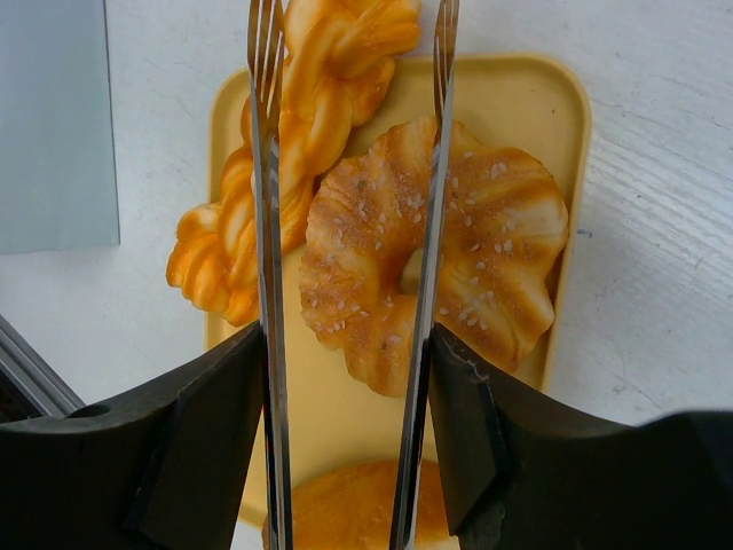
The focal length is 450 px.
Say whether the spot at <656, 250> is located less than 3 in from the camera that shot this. no
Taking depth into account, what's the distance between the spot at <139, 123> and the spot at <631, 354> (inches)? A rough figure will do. 14 in
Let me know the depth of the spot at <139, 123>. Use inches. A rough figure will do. 13 in
